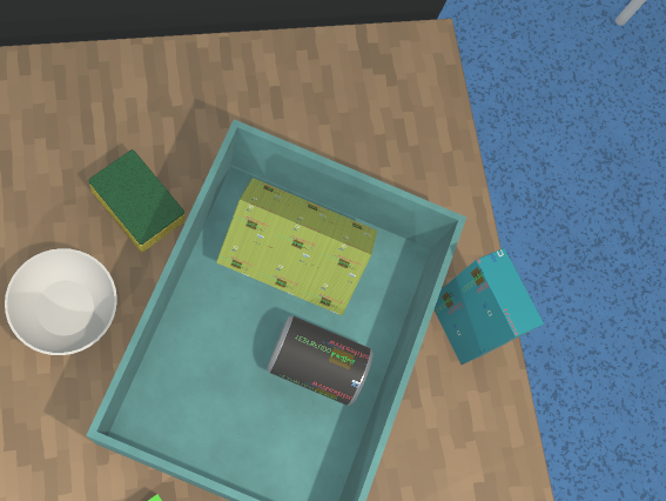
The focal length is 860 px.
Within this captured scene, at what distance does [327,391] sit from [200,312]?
18.9 centimetres

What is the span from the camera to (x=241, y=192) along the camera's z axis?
112.1cm

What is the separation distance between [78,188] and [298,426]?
410 mm

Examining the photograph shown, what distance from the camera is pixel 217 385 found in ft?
3.422

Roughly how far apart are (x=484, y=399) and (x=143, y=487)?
434mm

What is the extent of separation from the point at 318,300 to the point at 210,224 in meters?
0.178

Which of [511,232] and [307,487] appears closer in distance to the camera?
[307,487]

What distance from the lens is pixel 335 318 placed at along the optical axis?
1.093m

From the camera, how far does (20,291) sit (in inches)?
39.99

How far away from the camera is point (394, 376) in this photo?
3.331ft

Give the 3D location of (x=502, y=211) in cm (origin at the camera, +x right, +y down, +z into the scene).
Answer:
(42.1, -9.8, 218.1)

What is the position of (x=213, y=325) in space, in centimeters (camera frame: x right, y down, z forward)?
(-14.9, 9.3, 106.4)

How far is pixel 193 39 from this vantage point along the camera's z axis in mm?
1176

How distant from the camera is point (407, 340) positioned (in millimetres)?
1033

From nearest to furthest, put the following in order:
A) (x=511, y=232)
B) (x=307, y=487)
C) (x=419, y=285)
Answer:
(x=307, y=487)
(x=419, y=285)
(x=511, y=232)

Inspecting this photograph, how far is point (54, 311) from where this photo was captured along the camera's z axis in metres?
1.034
